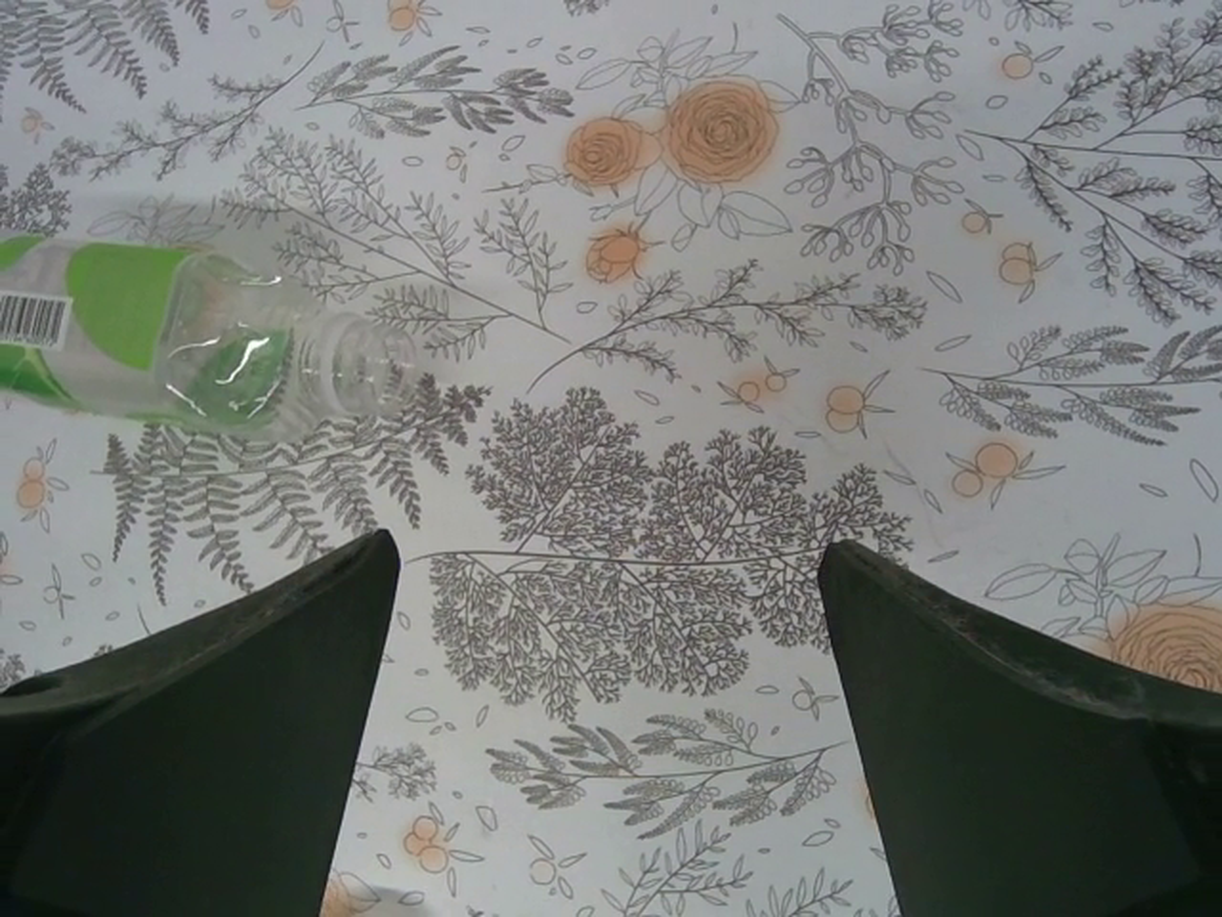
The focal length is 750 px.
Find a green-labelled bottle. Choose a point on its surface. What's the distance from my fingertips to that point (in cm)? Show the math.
Where the fingertips would meet: pixel (605, 552), depth ≈ 14.9 cm
Green-labelled bottle: pixel (172, 346), depth ≈ 22.3 cm
Forward = object depth - fingertip depth = 22.3 - 14.9 = 7.4 cm
Right of the fingertips ≈ -13.0 cm
Down from the fingertips ≈ -5.2 cm
Total distance = √(forward² + right² + down²) = √(7.4² + (-13.0)² + (-5.2)²) = 15.8 cm
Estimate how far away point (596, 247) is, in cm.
26.1
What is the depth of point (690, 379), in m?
0.248
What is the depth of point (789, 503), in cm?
23.6
